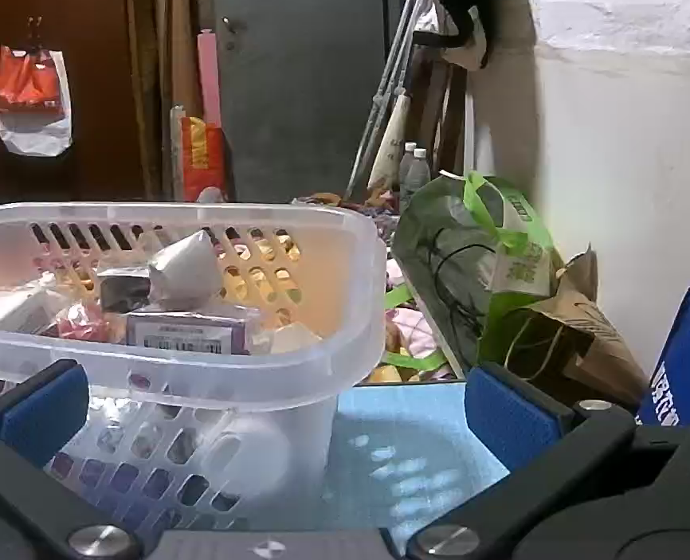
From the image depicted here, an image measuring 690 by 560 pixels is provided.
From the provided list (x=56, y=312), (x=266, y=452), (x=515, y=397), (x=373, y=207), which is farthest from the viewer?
(x=373, y=207)

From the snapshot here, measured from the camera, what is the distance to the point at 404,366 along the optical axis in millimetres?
893

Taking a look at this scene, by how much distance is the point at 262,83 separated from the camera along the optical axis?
2549mm

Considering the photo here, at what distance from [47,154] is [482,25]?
5.794 ft

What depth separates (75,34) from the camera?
6.727ft

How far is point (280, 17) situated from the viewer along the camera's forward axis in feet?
8.03

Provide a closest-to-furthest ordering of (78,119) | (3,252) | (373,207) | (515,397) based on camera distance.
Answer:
(515,397) → (3,252) → (373,207) → (78,119)

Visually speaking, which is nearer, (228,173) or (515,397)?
(515,397)

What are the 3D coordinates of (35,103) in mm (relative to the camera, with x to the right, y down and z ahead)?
(-1228, -691, 2062)

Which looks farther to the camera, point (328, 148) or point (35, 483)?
point (328, 148)

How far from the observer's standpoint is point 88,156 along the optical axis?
2247 mm

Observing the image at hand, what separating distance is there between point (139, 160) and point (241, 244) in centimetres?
212.7

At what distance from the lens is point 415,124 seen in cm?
177.5

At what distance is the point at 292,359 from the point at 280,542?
0.14 m

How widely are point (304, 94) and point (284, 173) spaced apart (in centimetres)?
37.6

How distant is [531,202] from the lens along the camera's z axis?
124.0 centimetres

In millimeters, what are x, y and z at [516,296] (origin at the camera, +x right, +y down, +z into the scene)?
(274, 29, 922)

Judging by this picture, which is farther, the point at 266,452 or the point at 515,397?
the point at 266,452

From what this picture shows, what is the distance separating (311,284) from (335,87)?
2415mm

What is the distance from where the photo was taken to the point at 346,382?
208 millimetres

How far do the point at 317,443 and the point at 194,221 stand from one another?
18.5cm

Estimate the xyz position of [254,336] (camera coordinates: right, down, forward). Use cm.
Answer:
(-4.1, 2.6, 26.6)

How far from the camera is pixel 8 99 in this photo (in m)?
2.04
